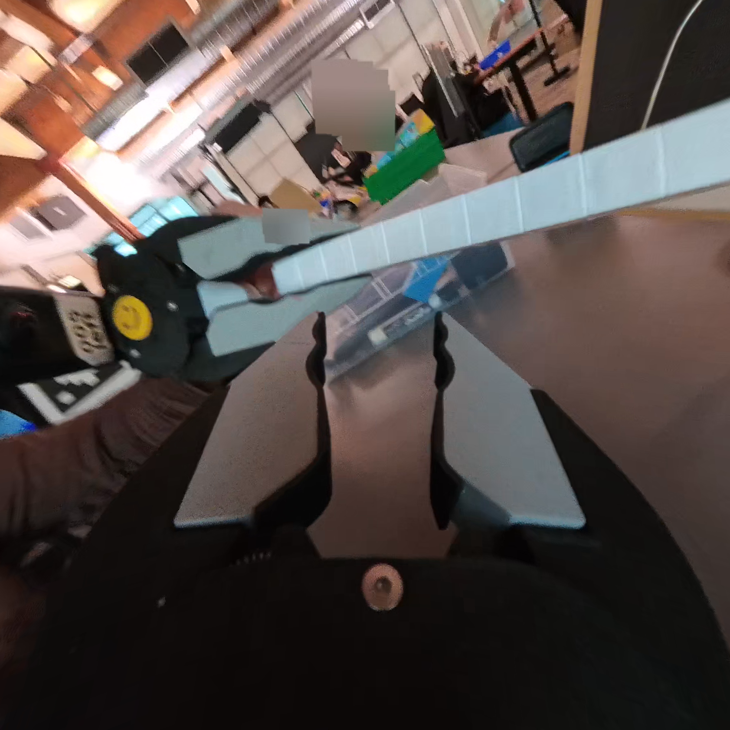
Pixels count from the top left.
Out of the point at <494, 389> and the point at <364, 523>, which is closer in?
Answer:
That's the point at <494, 389>.
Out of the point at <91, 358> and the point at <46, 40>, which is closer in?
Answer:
That's the point at <91, 358>.
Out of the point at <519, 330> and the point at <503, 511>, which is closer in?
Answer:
That's the point at <503, 511>.
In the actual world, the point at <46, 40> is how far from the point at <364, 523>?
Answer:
466.2 cm or so.
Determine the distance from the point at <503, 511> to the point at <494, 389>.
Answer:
About 3.5 cm apart.
